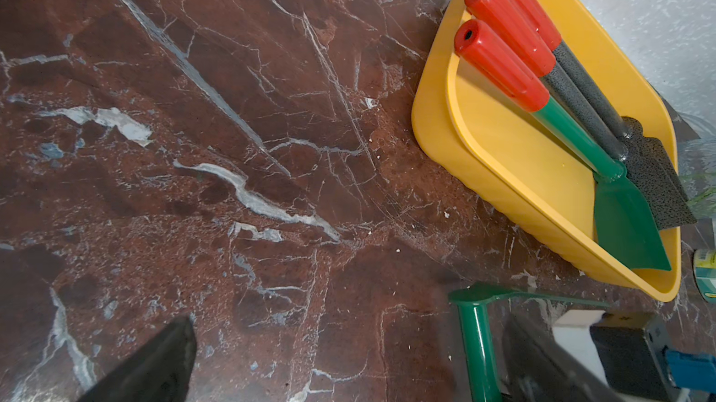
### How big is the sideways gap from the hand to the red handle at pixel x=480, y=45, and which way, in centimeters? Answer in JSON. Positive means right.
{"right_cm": 9.2}

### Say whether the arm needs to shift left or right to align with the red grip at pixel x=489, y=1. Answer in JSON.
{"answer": "right"}

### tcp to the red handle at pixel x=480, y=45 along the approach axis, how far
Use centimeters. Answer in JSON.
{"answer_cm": 16.2}

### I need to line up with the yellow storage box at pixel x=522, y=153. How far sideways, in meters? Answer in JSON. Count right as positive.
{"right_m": 0.203}

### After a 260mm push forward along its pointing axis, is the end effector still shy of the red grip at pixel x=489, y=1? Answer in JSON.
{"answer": false}

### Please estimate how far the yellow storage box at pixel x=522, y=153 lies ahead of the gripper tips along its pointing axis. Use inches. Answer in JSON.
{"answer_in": 10.2}

